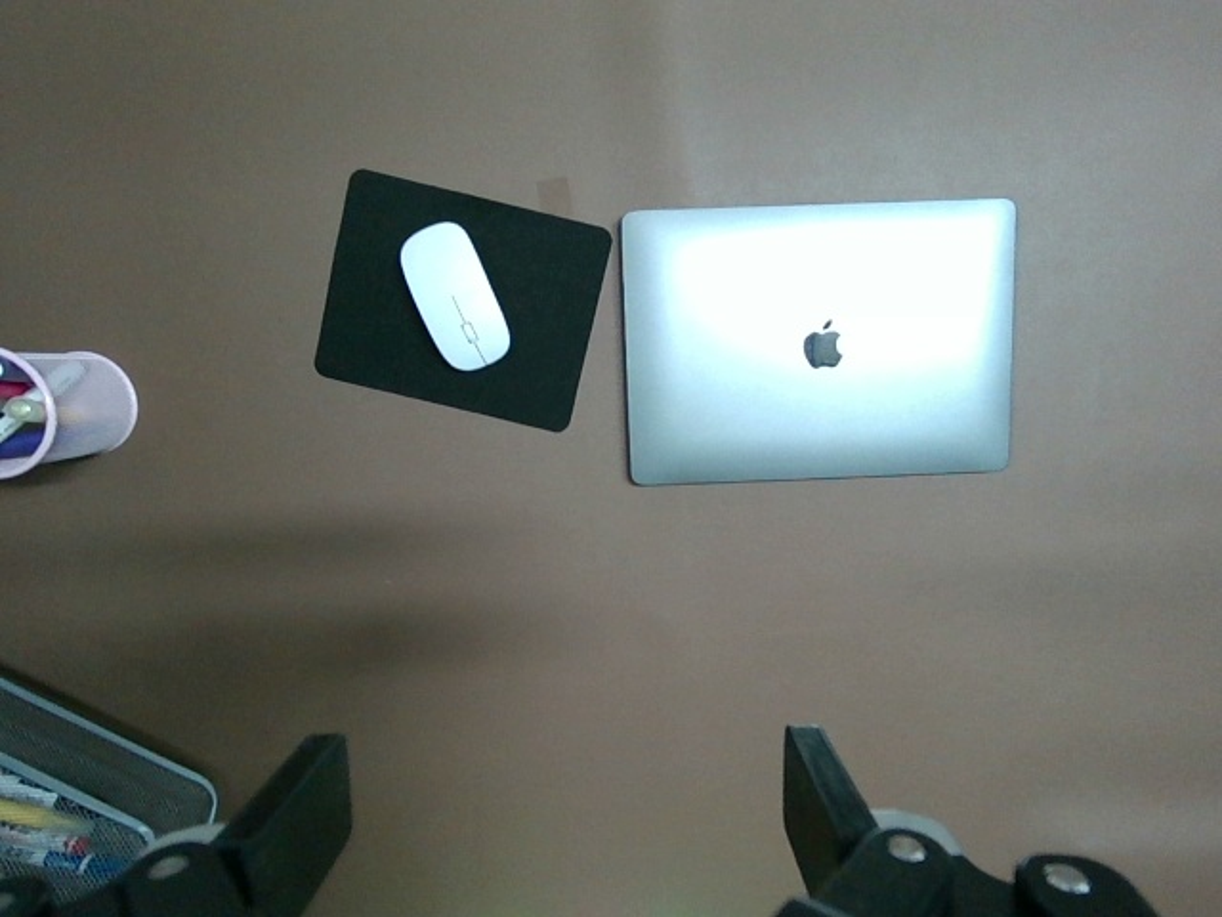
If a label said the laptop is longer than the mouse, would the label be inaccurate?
no
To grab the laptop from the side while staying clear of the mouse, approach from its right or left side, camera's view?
right
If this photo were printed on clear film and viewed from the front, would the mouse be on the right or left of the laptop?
left
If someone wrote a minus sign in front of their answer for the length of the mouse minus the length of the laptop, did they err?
no
